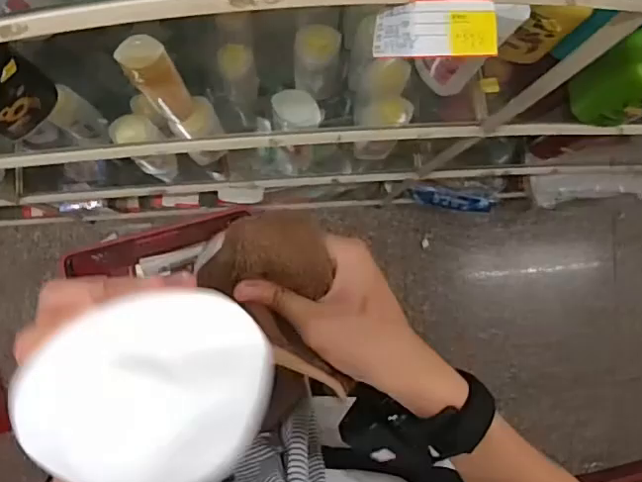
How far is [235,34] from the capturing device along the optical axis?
85.3cm

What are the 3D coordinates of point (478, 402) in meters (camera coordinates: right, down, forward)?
(0.098, 0.095, 0.348)

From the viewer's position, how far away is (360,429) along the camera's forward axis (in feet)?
1.222

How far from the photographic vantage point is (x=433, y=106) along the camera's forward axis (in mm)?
957

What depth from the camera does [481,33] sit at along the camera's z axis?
0.307 metres

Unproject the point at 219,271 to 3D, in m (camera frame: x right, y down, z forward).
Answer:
(-0.059, 0.018, 0.352)

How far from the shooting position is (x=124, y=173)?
1.161 meters

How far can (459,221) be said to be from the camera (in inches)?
56.56

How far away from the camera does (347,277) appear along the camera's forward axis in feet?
1.146

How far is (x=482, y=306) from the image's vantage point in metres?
1.478

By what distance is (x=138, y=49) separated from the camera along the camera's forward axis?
0.474 meters
